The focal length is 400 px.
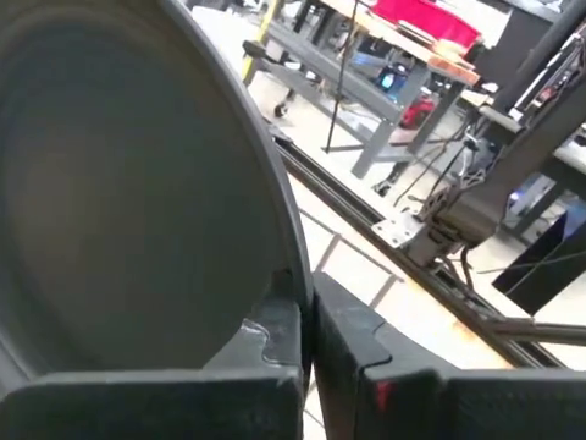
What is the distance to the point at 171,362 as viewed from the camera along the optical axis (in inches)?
5.73

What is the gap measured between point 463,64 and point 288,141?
195.3 centimetres

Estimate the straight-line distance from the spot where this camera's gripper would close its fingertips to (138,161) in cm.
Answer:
6.8

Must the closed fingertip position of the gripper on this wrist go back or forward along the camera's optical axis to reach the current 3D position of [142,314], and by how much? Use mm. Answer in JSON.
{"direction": "forward", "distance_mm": 37}

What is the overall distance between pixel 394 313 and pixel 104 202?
0.46m

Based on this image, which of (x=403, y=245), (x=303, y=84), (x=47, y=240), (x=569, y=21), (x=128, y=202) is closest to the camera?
(x=128, y=202)

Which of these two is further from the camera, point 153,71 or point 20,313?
point 20,313

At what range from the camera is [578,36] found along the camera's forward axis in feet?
1.49

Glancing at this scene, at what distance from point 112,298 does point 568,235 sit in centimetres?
109.7

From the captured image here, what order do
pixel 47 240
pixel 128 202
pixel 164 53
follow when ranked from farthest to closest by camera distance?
pixel 47 240, pixel 128 202, pixel 164 53

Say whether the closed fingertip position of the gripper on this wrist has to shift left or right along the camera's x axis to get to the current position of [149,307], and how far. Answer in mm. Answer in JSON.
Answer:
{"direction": "left", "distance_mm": 56}

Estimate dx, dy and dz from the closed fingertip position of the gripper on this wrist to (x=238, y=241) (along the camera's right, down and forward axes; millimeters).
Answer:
(-18, -14, 8)

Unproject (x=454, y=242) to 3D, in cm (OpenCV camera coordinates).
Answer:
(23.6, 3.3, 59.8)

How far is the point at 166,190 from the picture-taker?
4.94 inches

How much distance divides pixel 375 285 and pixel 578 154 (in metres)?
0.77

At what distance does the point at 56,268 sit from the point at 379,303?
0.44 metres

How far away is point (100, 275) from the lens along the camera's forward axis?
0.15m

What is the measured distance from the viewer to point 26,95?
0.445 feet

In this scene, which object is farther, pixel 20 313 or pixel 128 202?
pixel 20 313

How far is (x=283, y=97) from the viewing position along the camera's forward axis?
11.680ft

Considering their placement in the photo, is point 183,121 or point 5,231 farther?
point 5,231

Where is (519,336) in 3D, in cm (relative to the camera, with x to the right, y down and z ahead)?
(31.3, 16.2, 56.7)

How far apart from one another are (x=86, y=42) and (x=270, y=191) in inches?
3.21

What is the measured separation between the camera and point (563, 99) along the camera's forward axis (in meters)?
0.46

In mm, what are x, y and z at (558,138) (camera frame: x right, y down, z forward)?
(309, -95, 483)

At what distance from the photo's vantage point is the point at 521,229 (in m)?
3.45

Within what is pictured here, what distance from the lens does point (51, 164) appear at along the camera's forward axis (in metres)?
0.14
